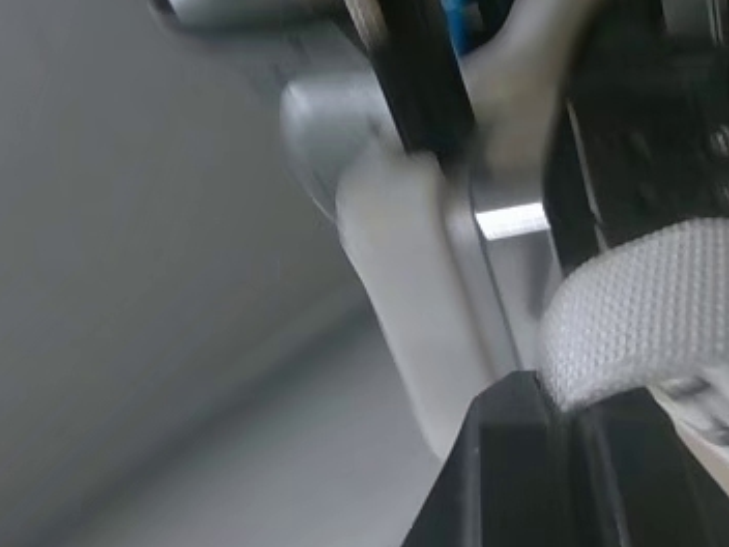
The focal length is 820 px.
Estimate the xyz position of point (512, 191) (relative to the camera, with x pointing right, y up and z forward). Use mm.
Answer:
(19, 10, 103)

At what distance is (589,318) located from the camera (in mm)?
76

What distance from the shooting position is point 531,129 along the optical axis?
0.11 metres

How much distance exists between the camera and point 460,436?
7.0 cm

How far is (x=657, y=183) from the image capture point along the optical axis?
0.14 metres

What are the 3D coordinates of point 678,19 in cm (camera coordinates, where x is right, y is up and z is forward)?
(4.9, 4.0, 12.7)

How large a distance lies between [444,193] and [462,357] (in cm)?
2.3

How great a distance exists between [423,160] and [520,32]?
40mm

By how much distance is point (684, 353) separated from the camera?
7.0 cm

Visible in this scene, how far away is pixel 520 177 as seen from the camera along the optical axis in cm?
10.4

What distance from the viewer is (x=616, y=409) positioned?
0.228ft

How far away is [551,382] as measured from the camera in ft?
0.25

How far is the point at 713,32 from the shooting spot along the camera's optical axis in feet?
0.41

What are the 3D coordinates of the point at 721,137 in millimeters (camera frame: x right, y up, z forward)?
(57, 22, 127)
